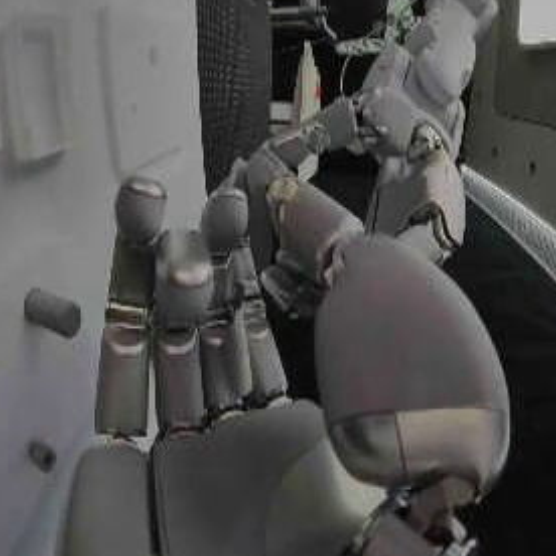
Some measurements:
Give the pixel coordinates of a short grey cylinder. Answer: <55, 313>
